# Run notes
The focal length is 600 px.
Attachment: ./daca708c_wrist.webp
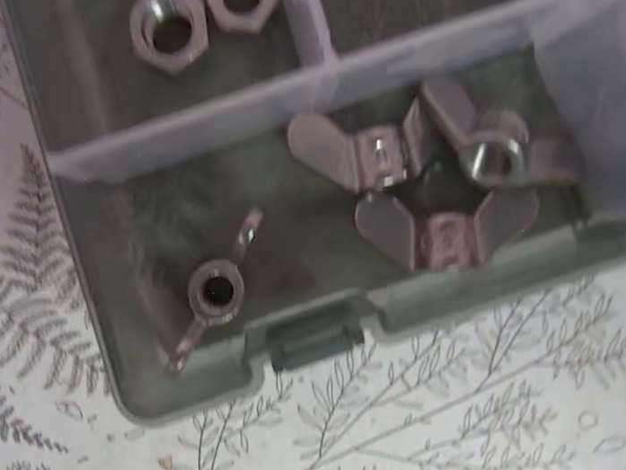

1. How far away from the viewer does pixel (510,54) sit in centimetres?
19.9 centimeters
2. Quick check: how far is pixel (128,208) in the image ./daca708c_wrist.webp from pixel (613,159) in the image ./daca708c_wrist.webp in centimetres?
15.0 centimeters
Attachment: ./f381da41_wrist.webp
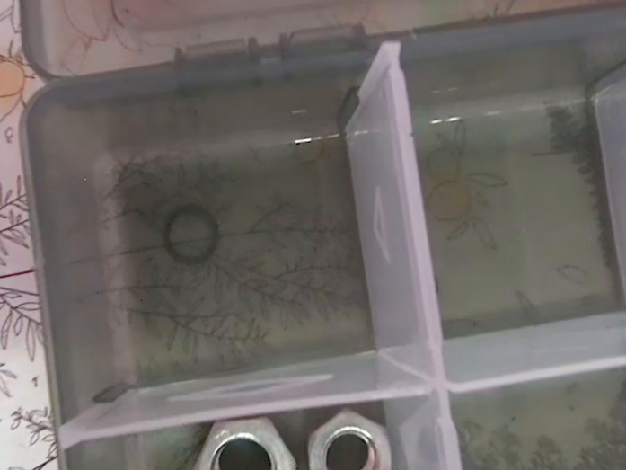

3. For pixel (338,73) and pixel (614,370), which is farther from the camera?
pixel (614,370)
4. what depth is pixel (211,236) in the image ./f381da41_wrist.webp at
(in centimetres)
17.0 centimeters
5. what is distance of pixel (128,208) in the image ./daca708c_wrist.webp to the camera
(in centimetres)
19.9 centimeters
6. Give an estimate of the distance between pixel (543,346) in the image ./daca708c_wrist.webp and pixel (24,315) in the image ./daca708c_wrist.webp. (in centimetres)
17.7 centimeters
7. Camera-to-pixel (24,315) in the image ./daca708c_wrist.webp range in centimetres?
19.9 centimeters
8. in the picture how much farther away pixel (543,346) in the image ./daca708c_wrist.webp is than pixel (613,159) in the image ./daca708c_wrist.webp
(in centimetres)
3.0 centimeters
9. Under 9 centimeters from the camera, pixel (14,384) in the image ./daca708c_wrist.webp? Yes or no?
no
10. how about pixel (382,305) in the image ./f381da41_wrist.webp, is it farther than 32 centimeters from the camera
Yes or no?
no
